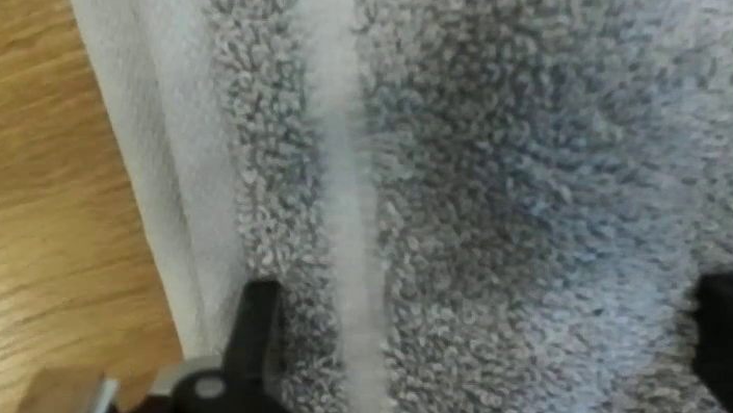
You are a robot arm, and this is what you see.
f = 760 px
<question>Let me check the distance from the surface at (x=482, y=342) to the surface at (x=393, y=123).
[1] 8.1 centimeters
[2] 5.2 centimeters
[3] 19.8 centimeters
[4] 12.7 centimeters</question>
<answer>[2] 5.2 centimeters</answer>
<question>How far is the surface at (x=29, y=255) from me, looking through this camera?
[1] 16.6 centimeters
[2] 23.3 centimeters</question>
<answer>[1] 16.6 centimeters</answer>
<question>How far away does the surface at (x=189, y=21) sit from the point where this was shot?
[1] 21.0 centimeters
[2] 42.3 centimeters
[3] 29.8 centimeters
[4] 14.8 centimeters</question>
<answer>[4] 14.8 centimeters</answer>
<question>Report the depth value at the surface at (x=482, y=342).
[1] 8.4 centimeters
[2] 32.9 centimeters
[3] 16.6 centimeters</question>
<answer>[3] 16.6 centimeters</answer>
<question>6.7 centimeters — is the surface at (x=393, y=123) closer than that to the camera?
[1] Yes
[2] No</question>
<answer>[2] No</answer>
